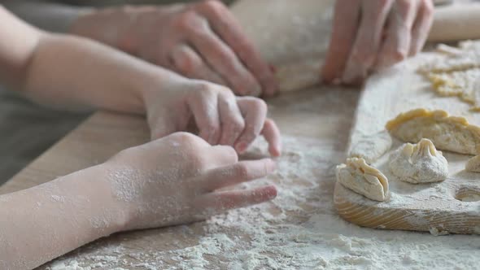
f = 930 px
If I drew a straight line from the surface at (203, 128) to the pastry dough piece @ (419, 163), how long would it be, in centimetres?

18.1 centimetres

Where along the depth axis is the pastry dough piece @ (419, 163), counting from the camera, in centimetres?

66.5 centimetres

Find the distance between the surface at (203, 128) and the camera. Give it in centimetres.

74.9 centimetres

